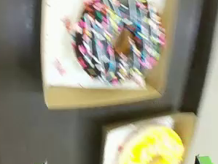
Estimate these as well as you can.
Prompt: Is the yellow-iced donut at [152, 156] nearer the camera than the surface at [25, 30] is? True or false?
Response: false

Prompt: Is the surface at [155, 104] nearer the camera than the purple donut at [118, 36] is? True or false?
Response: false

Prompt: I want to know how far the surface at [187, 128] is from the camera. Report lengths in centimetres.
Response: 35.2 cm

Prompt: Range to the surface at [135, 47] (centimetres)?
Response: 25.3 cm

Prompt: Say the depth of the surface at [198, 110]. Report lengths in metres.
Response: 0.348 m

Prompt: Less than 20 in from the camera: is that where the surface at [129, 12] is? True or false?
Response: true

